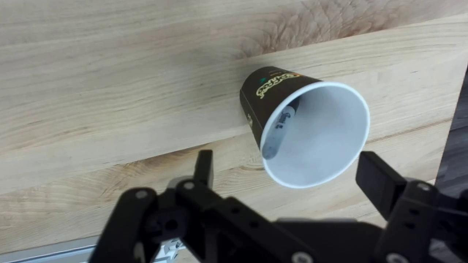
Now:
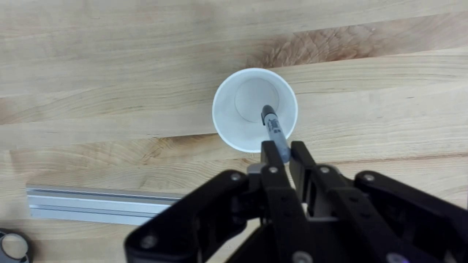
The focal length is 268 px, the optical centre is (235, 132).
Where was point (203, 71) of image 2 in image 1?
[179, 66]
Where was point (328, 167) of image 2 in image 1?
on the gripper
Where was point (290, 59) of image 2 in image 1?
[296, 39]
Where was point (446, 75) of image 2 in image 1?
[448, 45]
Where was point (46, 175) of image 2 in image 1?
out of view
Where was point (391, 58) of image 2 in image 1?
[404, 29]
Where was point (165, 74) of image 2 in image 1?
[118, 75]
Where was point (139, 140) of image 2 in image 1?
[92, 173]
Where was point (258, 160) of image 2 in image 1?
[258, 165]
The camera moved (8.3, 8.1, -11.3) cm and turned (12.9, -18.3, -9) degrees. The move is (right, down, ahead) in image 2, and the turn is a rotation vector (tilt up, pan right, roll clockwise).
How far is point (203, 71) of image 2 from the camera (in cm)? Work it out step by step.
Same point in image 1: (179, 66)
Lens distortion: small
Corrected for the turn = (179, 66) rotated by (-12.9, 18.3, 9) degrees = (272, 127)
Parallax in x = 272 - 203 = 69 px
Pixels from centre = 272 - 235 = 37 px
Depth = (focal length * move right - pixels from centre * move ahead) / parallax = (268 * 8.3 - 37 * (-11.3)) / 69 = (2224.4 - (-418.1)) / 69 = 2642.5 / 69 = 38.3 cm
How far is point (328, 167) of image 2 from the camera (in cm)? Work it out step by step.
Same point in image 1: it moves with the camera, so can't triangulate
Depth by eye ≈ 13.0 cm
